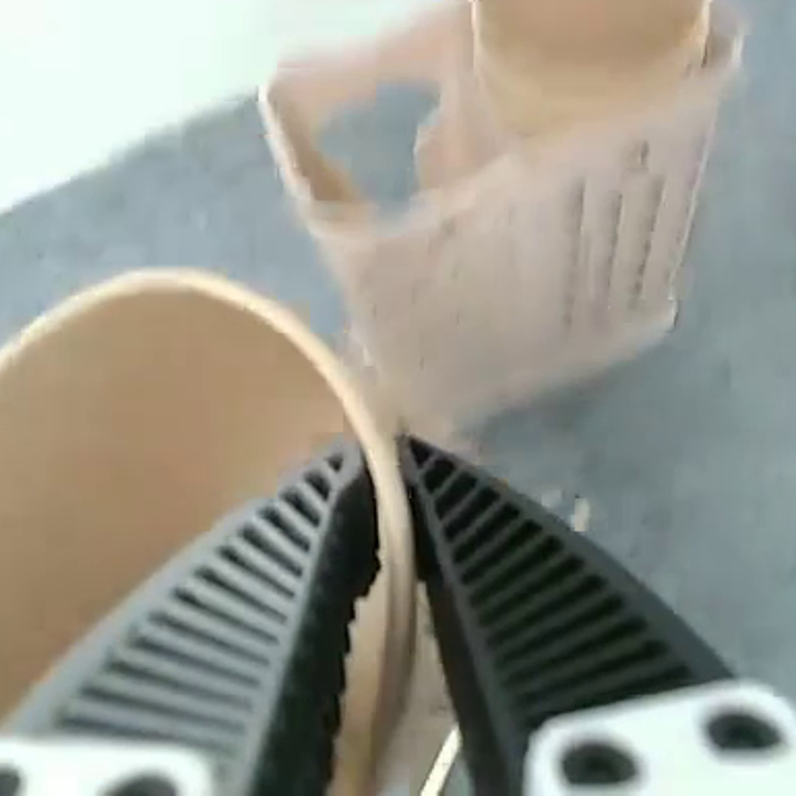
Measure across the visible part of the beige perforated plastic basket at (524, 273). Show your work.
Real span ≈ 14.2 cm
Opposite edges: (327, 264), (713, 117)
Apparent span = √((713 − 327)² + (264 − 117)²) = 413 px
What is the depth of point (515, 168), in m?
0.303
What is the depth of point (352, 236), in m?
0.306
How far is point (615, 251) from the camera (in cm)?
37.9
